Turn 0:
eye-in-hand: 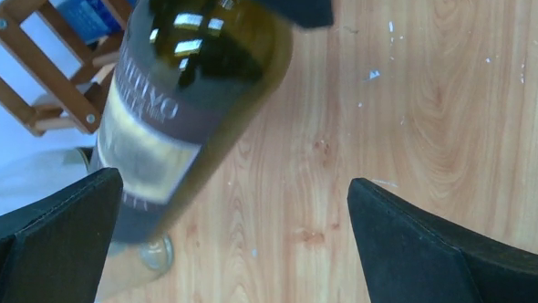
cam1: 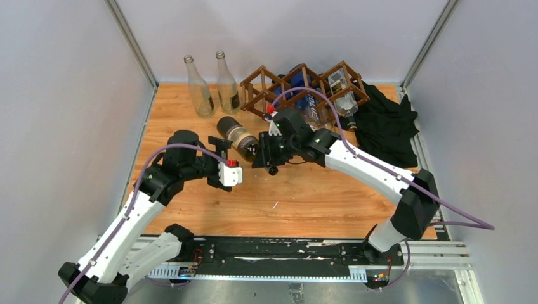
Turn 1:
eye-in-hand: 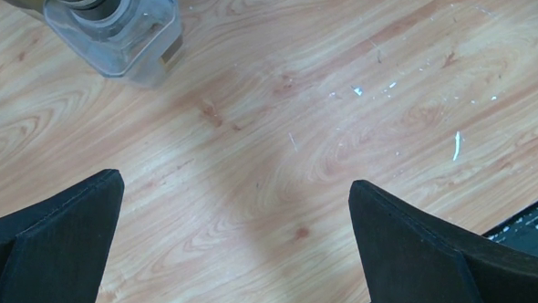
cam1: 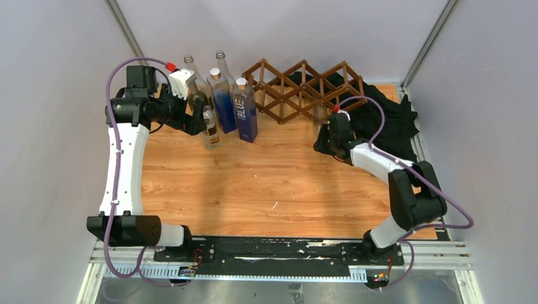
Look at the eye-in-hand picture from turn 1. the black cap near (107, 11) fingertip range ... 11.2 cm
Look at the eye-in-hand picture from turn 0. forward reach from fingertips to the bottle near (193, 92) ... 3.7 cm
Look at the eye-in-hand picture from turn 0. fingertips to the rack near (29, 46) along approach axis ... 17.4 cm
